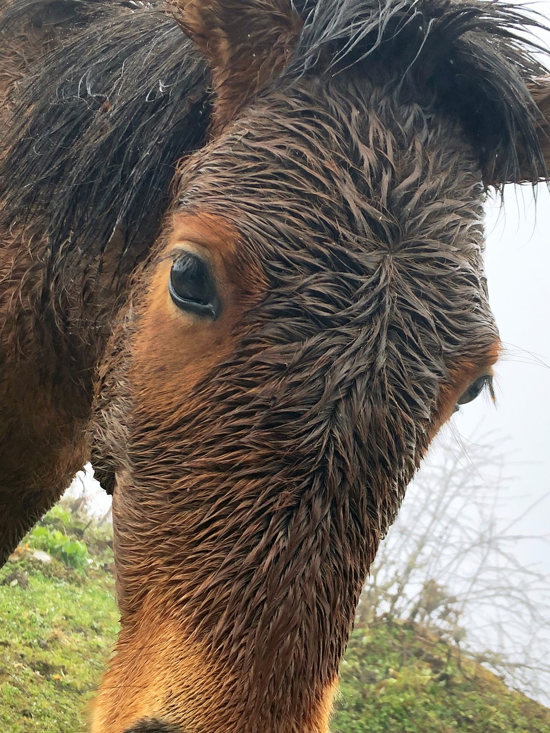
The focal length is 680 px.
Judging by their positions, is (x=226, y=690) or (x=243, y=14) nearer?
(x=226, y=690)

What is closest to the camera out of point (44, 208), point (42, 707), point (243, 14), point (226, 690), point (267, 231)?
point (226, 690)

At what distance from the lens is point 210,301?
1.56m

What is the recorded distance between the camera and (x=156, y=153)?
6.47 feet

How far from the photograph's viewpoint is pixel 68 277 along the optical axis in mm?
2103

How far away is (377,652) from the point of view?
260 inches

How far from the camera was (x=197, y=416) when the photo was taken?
1489 millimetres

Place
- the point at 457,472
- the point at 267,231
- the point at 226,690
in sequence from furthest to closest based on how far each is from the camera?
the point at 457,472
the point at 267,231
the point at 226,690

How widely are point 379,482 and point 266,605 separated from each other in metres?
0.36

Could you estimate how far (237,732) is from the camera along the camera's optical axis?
1181 mm

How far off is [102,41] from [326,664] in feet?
6.62

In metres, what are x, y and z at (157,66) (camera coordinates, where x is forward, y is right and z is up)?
(2.07, -0.35, 0.89)

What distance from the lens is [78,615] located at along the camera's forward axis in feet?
16.7

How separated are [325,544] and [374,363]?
395 millimetres

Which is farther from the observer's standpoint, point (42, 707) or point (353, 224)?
point (42, 707)

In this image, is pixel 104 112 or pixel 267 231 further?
pixel 104 112

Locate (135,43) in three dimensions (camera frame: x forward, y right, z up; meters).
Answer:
(2.22, -0.44, 1.03)

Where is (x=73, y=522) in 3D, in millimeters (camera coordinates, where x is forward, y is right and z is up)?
(7277, -2182, -1693)

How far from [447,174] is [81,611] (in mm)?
4620

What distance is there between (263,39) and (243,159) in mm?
381

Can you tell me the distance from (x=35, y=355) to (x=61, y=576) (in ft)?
13.7

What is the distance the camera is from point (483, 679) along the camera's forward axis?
623cm

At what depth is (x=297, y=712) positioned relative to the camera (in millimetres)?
1262
